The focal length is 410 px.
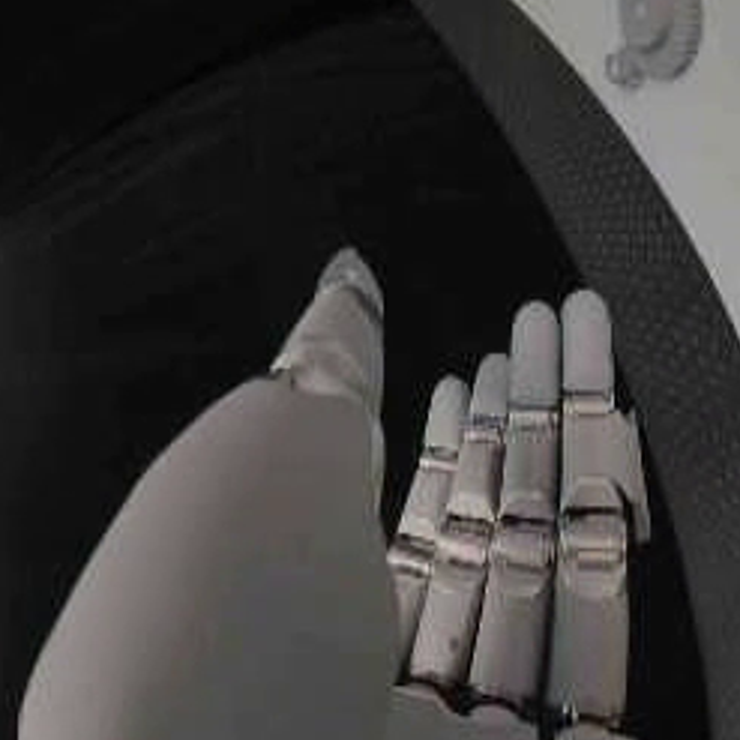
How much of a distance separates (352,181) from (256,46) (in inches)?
32.64

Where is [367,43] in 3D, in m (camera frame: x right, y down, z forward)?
(0.010, -0.855, 1.221)

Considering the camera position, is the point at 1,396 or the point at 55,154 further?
the point at 55,154

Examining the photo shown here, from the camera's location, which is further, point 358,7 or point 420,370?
point 358,7

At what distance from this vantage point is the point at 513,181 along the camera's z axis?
2.775 ft

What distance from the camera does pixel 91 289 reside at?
0.973 metres

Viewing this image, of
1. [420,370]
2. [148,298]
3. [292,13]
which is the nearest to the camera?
[420,370]

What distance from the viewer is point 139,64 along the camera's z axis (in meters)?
1.241

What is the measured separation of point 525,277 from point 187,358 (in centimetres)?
67.8

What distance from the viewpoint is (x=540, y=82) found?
36.7cm

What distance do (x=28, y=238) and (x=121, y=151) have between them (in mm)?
443

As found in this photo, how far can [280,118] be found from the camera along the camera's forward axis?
3.641 ft

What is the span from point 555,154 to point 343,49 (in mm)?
1105

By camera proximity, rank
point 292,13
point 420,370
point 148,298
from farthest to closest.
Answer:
point 292,13, point 148,298, point 420,370

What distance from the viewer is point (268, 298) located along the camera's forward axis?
83.5 cm

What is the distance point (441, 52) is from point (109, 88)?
1.186 meters

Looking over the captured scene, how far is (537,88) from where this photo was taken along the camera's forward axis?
1.240ft

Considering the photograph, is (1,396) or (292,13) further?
(292,13)

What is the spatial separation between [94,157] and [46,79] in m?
0.318

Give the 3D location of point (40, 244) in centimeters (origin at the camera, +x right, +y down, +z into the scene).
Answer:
(-113.3, -40.0, 114.9)

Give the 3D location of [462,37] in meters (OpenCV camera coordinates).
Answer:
(0.138, -0.380, 0.525)

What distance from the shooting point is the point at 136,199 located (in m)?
1.097

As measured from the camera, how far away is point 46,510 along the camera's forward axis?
708 millimetres
